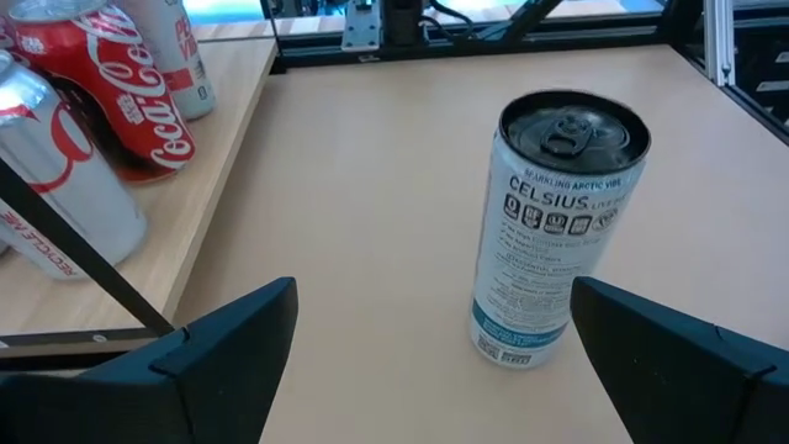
Query: For pointing straight at the silver diet coke can located at column 47, row 146, is the needed shift up or down in the camera frame?
Result: Up.
Query: How far ahead of the fingertips is the red can located at column 80, row 38, measured along the gripper's pointing direction? I need it in cm.
Result: 15.5 centimetres.
Query: Would a 4.4 centimetres advance of the TCP along its approach vector fall short of the silver diet coke can located at column 47, row 146? Write 1 for yes and 0 for no.
Result: 1
Query: Left or right of the claw is the red can located at column 80, row 38?
Result: Left.
